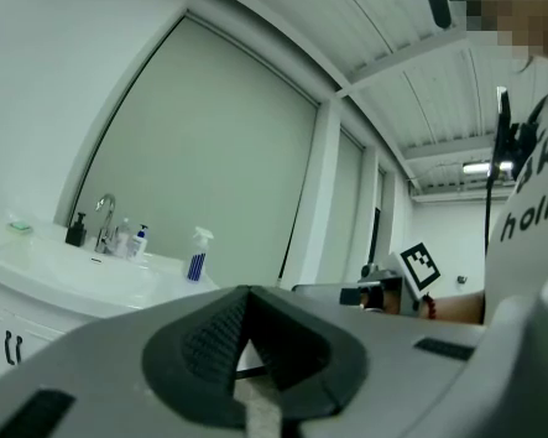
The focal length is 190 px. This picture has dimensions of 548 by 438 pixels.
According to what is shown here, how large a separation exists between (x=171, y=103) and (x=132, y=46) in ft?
1.37

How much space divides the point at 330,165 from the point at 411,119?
1.52 m

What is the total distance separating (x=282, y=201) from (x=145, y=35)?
1.51 metres

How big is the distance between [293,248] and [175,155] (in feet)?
3.80

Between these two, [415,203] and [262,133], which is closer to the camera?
[262,133]

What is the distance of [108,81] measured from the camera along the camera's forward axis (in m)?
0.56

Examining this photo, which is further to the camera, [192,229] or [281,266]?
[281,266]

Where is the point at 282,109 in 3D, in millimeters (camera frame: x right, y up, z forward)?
(97, 964, 1494)

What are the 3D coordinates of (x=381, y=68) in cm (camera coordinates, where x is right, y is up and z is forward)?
(105.1, 134.1, 131.8)

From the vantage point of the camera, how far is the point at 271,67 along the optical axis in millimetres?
1362

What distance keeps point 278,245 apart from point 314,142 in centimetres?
103.4

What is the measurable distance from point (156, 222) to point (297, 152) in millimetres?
1278

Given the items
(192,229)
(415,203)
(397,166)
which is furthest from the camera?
(415,203)

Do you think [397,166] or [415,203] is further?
[415,203]

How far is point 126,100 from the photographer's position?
75.4 centimetres

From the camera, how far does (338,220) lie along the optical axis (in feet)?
6.71

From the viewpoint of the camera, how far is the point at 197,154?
1066 millimetres

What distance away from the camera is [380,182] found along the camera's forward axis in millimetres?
2860

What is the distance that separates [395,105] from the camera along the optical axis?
6.111 feet

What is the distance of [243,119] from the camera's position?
125.7cm

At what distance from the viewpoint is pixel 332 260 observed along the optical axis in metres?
2.00

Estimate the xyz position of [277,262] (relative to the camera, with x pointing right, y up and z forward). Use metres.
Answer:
(0.033, -0.363, 1.546)

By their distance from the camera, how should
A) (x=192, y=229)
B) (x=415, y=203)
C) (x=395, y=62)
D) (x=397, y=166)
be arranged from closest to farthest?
(x=192, y=229)
(x=395, y=62)
(x=397, y=166)
(x=415, y=203)
